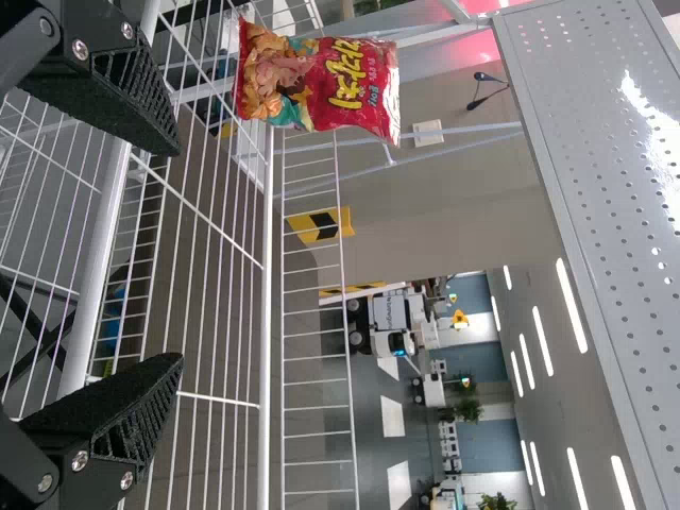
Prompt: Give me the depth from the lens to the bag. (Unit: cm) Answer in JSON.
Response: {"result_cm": 52.9}

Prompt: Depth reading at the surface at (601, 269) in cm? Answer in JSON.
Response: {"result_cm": 42.1}

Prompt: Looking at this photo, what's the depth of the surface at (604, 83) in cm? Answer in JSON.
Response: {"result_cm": 51.0}

